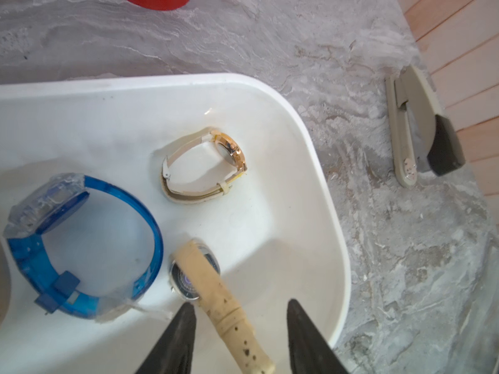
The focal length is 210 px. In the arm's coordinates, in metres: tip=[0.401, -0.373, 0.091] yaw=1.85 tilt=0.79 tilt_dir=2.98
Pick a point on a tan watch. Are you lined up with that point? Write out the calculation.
Tan watch: at (205, 281)
Going straight down, the gripper lands at: (223, 296)
Gap right in the picture ≈ -0.008 m
Gap up in the picture ≈ 0.006 m
Picture right, in the arm's axes = (cos(yaw), sin(yaw)) = (cos(1.85), sin(1.85)) = (-0.276, 0.961)
Picture up, in the arm's axes = (-sin(yaw), cos(yaw)) = (-0.961, -0.276)
Move = gap right * picture right + gap up * picture up = -0.008 * (-0.276, 0.961) + 0.006 * (-0.961, -0.276) = (-0.004, -0.009) m
Target = tip + move = (0.401, -0.373) + (-0.004, -0.009) = (0.397, -0.382) m
Length of the move = sqrt((-0.004)^2 + (-0.009)^2) = 0.010 m
Lined up (within 0.02 m)? 0.010 < 0.02, so yes
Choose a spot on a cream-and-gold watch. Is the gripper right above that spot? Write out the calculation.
Cream-and-gold watch: at (231, 155)
Going straight down, the gripper lands at: (223, 296)
Gap right in the picture ≈ 0.012 m
Gap up in the picture ≈ 0.089 m
Picture right, in the arm's axes = (cos(yaw), sin(yaw)) = (cos(1.85), sin(1.85)) = (-0.276, 0.961)
Picture up, in the arm's axes = (-sin(yaw), cos(yaw)) = (-0.961, -0.276)
Move = gap right * picture right + gap up * picture up = 0.012 * (-0.276, 0.961) + 0.089 * (-0.961, -0.276) = (-0.089, -0.013) m
Target = tip + move = (0.401, -0.373) + (-0.089, -0.013) = (0.312, -0.386) m
Length of the move = sqrt((-0.089)^2 + (-0.013)^2) = 0.090 m
Lined up (within 0.02 m)? 0.090 >= 0.02, so no
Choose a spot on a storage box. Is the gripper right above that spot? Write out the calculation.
Storage box: at (287, 210)
Going straight down, the gripper lands at: (223, 296)
Gap right in the picture ≈ 0.055 m
Gap up in the picture ≈ 0.051 m
Picture right, in the arm's axes = (cos(yaw), sin(yaw)) = (cos(1.85), sin(1.85)) = (-0.276, 0.961)
Picture up, in the arm's axes = (-sin(yaw), cos(yaw)) = (-0.961, -0.276)
Move = gap right * picture right + gap up * picture up = 0.055 * (-0.276, 0.961) + 0.051 * (-0.961, -0.276) = (-0.064, 0.039) m
Target = tip + move = (0.401, -0.373) + (-0.064, 0.039) = (0.337, -0.334) m
Length of the move = sqrt((-0.064)^2 + 0.039^2) = 0.075 m
Lined up (within 0.02 m)? 0.075 >= 0.02, so no
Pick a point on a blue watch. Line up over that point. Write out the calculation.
Blue watch: at (43, 207)
Going straight down, the gripper lands at: (223, 296)
Gap right in the picture ≈ -0.089 m
Gap up in the picture ≈ 0.044 m
Picture right, in the arm's axes = (cos(yaw), sin(yaw)) = (cos(1.85), sin(1.85)) = (-0.276, 0.961)
Picture up, in the arm's axes = (-sin(yaw), cos(yaw)) = (-0.961, -0.276)
Move = gap right * picture right + gap up * picture up = -0.089 * (-0.276, 0.961) + 0.044 * (-0.961, -0.276) = (-0.018, -0.098) m
Target = tip + move = (0.401, -0.373) + (-0.018, -0.098) = (0.383, -0.471) m
Length of the move = sqrt((-0.018)^2 + (-0.098)^2) = 0.100 m
Lined up already (within 0.02 m)? 0.100 >= 0.02, so no
